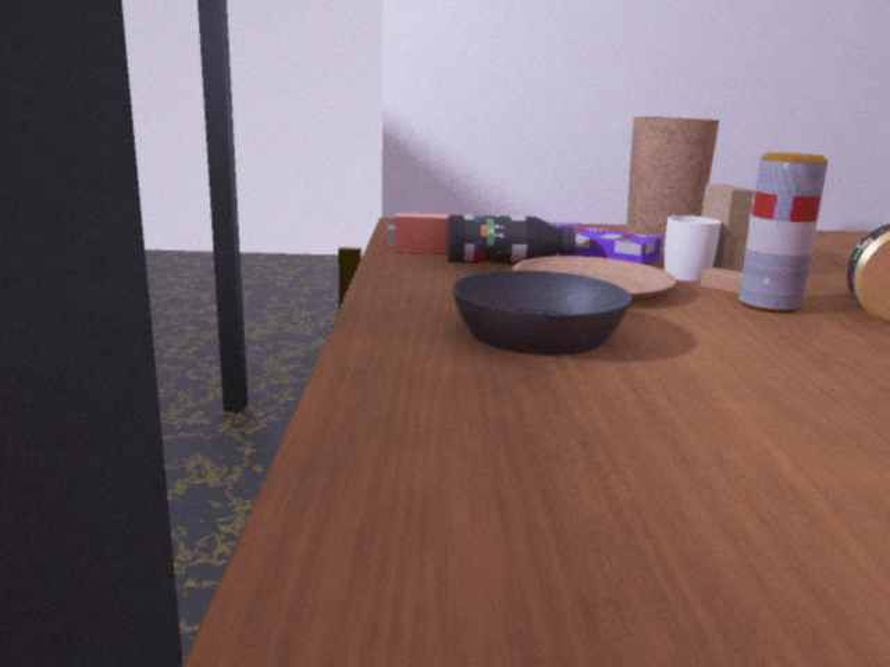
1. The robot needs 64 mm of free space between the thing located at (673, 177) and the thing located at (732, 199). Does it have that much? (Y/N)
Y
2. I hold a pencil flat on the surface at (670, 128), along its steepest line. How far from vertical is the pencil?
1°
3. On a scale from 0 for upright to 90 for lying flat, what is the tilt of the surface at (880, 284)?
0°
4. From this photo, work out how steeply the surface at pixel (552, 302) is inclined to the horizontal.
59°
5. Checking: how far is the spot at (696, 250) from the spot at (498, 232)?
199 mm
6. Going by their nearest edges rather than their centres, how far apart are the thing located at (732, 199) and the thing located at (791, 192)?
75 mm
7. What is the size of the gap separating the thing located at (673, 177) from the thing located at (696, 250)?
130 mm
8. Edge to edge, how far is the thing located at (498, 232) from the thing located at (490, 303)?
161 mm
